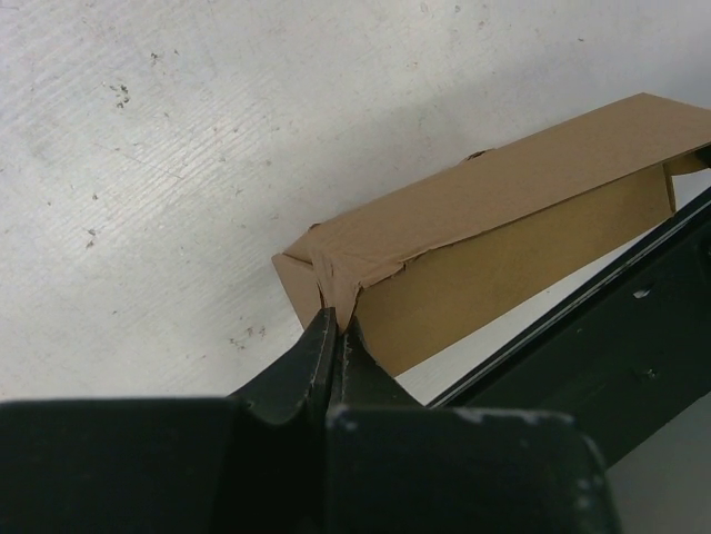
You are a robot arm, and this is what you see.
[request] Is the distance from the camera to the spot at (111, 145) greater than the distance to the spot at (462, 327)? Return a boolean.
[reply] true
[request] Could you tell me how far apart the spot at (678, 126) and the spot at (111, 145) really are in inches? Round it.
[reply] 10 inches
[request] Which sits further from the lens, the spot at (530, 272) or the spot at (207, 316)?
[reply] the spot at (207, 316)
